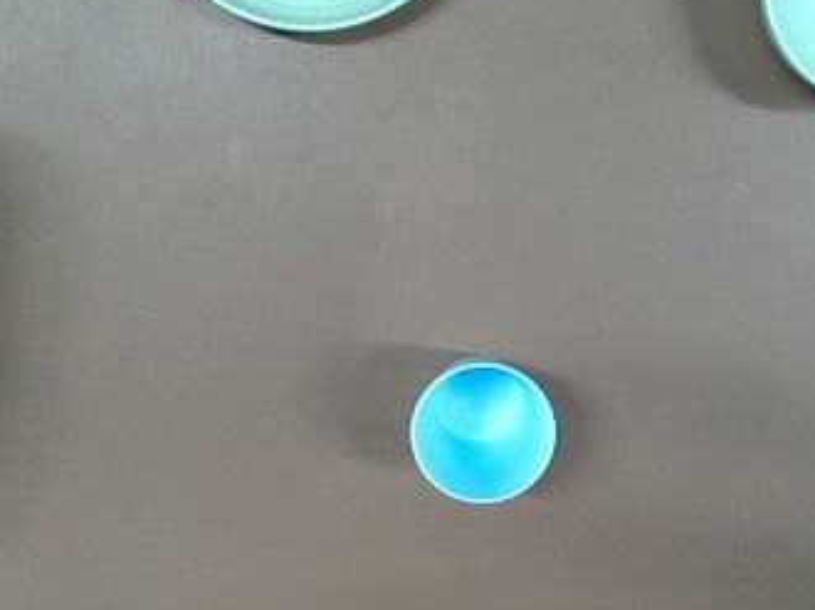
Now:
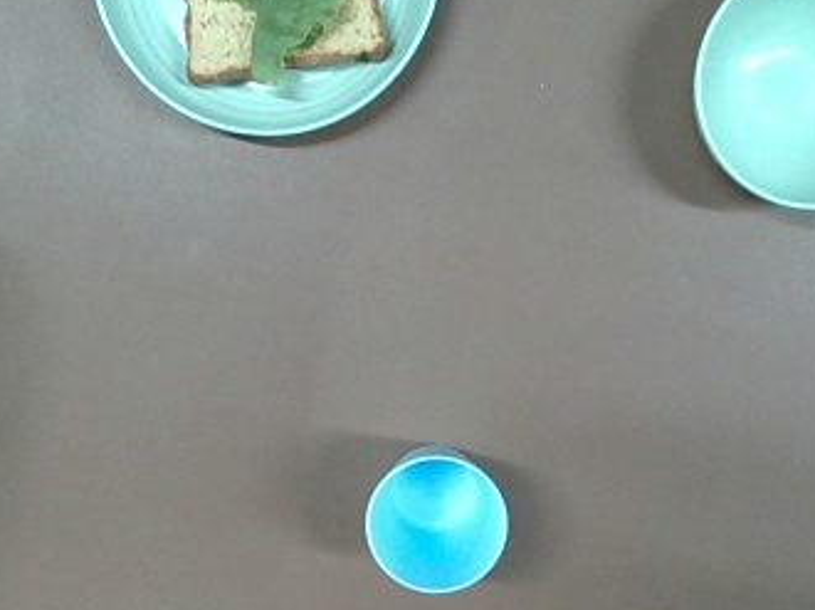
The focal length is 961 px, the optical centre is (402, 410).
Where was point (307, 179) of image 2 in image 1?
[351, 77]
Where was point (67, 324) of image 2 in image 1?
[107, 230]
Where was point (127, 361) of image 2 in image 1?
[167, 268]
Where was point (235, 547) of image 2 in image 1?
[277, 457]
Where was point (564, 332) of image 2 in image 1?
[615, 239]
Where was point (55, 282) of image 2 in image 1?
[94, 186]
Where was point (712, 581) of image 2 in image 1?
[761, 497]
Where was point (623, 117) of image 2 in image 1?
[683, 10]
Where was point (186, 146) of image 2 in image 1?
[226, 44]
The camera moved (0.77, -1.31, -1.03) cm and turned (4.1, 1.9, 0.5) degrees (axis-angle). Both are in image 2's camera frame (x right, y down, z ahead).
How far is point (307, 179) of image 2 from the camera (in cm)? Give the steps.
Same point in image 1: (351, 77)
Lens distortion: small
Corrected for the turn = (351, 77) rotated by (-4.1, -1.9, -0.5) degrees = (318, 152)
Disparity in y = 152 - 179 = -27 px
Pixels from centre = 152 - 410 = -258 px
Depth = (focal length · move down - pixels from centre · move ahead) / disparity = (961 · (-1.31) - (-258) · (-1.03)) / (-27) = (-1258.91 - 265.74) / (-27) = -1524.65 / (-27) = 56.5 cm
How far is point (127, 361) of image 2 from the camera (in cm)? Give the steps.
Same point in image 1: (167, 268)
Lens distortion: small
Corrected for the turn = (167, 268) rotated by (-4.1, -1.9, -0.5) degrees = (134, 339)
Disparity in y = 339 - 361 = -22 px
Pixels from centre = 339 - 410 = -71 px
Depth = (focal length · move down - pixels from centre · move ahead) / disparity = (961 · (-1.31) - (-71) · (-1.03)) / (-22) = (-1258.91 - 73.13) / (-22) = -1332.04 / (-22) = 60.5 cm
